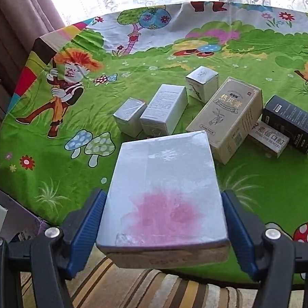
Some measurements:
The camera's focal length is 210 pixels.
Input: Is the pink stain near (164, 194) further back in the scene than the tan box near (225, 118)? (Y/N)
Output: N
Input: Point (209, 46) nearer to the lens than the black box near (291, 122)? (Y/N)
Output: N
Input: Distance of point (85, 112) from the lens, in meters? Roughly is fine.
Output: Roughly 0.40m
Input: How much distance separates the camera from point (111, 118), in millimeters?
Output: Roughly 371mm
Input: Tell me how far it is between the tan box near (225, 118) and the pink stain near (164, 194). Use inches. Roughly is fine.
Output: Roughly 6in
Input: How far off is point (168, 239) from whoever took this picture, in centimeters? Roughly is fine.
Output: Roughly 9cm
